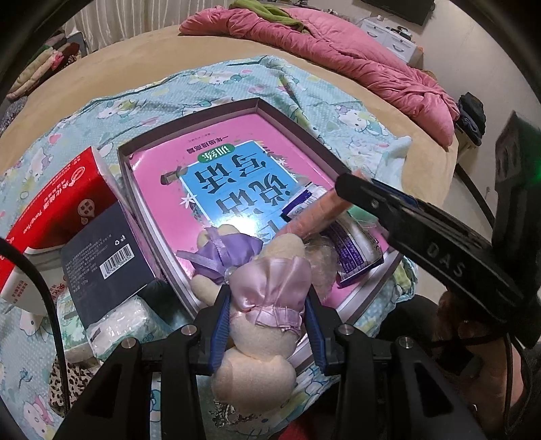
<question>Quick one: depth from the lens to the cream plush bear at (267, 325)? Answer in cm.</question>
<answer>The camera is 8.8 centimetres from the cream plush bear at (267, 325).</answer>
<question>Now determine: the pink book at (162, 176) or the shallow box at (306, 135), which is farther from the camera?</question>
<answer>The shallow box sits farther back.</answer>
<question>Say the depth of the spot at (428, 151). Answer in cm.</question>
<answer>Close to 38.2 centimetres.</answer>
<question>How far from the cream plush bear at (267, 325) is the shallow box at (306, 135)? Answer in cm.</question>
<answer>About 24.2 centimetres.</answer>
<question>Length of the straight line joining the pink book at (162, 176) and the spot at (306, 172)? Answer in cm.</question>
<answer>17.4 centimetres or so.</answer>
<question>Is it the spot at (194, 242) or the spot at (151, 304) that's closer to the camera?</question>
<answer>I'd say the spot at (151, 304).</answer>
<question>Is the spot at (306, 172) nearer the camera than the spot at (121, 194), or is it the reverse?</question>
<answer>The spot at (121, 194) is nearer.</answer>
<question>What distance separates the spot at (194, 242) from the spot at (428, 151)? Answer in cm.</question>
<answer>I'd say 56.8 centimetres.</answer>
